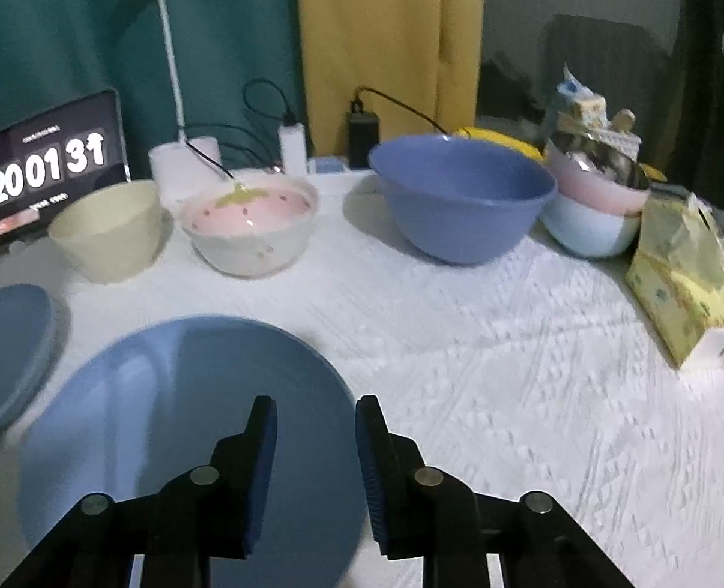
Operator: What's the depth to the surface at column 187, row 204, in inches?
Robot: About 11.5 in from the camera.
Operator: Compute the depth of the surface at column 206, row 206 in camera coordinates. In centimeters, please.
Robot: 31.4 cm from the camera.
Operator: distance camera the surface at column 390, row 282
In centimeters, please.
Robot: 30.1 cm or so.
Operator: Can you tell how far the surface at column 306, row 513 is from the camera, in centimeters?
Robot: 15.1 cm, roughly.
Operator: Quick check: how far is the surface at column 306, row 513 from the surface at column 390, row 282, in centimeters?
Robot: It's about 19.4 cm.
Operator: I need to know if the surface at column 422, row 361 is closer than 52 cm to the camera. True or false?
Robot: True.
